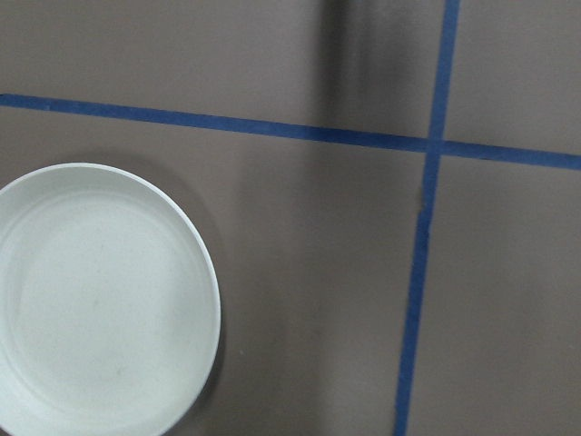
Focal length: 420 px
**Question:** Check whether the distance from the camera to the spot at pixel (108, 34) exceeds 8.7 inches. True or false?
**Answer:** True

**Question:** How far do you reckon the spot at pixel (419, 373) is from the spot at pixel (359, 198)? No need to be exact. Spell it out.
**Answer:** Five inches

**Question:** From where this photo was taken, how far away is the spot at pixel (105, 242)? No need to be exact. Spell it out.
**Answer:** Twelve inches

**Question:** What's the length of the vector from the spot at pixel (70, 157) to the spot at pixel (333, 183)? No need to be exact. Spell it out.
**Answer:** Eight inches

